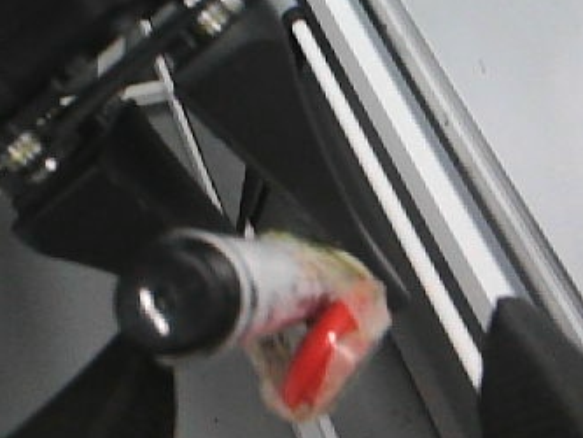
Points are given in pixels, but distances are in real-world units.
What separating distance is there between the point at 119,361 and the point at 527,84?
0.854 feet

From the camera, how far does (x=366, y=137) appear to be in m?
0.485

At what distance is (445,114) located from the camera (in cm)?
37.7

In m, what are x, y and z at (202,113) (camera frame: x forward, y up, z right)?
(0.159, 0.020, -0.017)

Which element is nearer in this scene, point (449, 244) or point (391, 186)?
point (449, 244)

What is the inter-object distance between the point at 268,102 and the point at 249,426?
3.104 feet

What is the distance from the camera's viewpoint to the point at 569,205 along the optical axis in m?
0.319

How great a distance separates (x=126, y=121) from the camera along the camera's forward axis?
0.566 ft

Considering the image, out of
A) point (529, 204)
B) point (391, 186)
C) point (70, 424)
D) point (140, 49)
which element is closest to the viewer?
point (70, 424)

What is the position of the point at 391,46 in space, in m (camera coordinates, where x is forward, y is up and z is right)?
(0.443, 0.091, 0.052)

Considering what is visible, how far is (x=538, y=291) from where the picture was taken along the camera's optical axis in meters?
0.354

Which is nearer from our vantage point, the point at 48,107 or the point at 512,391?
the point at 512,391

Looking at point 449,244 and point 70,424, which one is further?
point 449,244

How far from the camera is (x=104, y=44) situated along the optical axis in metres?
0.149

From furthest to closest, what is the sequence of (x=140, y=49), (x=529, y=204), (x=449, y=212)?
(x=449, y=212), (x=529, y=204), (x=140, y=49)

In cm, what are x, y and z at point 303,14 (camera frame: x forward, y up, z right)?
(52.4, 12.7, 0.7)

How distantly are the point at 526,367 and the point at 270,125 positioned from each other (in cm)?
8.0

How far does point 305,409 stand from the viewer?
0.151 meters

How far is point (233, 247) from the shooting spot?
108 millimetres

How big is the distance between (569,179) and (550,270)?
4.3cm

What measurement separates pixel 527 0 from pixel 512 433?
24.2 cm

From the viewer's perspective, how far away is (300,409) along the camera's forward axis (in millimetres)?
151
